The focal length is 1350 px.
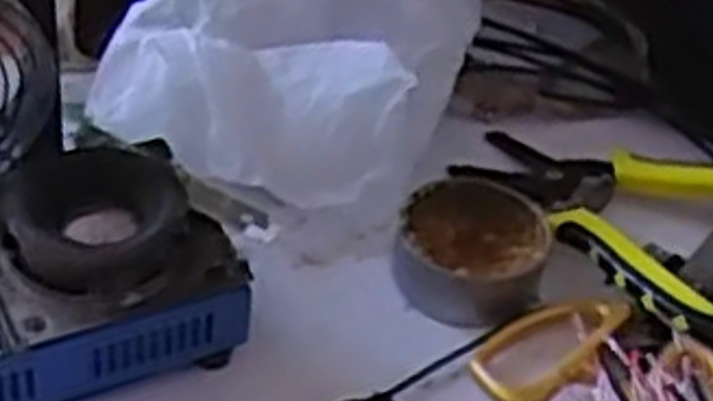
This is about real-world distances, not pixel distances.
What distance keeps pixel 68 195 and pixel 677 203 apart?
0.27 meters

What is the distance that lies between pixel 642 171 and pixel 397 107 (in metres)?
0.12

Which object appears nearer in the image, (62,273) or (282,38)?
(62,273)

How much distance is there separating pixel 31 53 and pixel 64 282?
0.11 meters

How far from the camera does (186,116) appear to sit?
591 millimetres

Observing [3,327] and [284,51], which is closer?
[3,327]

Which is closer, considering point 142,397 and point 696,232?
point 142,397

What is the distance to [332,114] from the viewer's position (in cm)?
57.4

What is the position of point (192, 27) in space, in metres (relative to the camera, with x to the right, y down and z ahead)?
(-0.073, -0.077, 0.599)

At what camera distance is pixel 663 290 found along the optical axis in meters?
0.55

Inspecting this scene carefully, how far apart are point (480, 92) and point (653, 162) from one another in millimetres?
88

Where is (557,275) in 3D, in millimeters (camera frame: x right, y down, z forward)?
(86, 32, 581)

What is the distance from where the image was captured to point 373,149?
0.57 m

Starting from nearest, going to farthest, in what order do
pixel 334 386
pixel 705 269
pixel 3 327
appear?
pixel 3 327
pixel 334 386
pixel 705 269

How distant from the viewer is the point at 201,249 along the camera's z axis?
512 millimetres

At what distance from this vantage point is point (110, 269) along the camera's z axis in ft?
1.65

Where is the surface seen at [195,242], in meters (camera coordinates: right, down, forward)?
(-0.062, 0.016, 0.513)

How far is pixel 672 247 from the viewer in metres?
0.59

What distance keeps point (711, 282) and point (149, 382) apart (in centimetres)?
23.9

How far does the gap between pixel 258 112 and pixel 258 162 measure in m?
0.02

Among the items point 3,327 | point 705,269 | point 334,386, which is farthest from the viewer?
point 705,269

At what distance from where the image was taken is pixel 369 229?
59.2 centimetres

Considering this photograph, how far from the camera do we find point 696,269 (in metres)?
0.58
